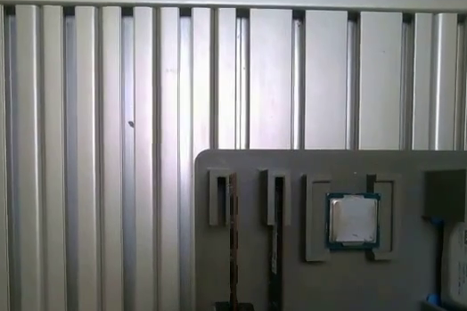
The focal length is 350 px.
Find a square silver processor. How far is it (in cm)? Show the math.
Pixel: (352, 211)
Endpoints: (353, 194), (353, 244)
Size in pixels = 244 - 194 = 50 px
Real size ≈ 3.3 cm
Depth = focal length · real size / size in pixels = 350 · 3.3 / 50 = 23.1 cm
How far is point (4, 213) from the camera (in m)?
0.242
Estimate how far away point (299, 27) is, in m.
0.246
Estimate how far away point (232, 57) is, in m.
0.243
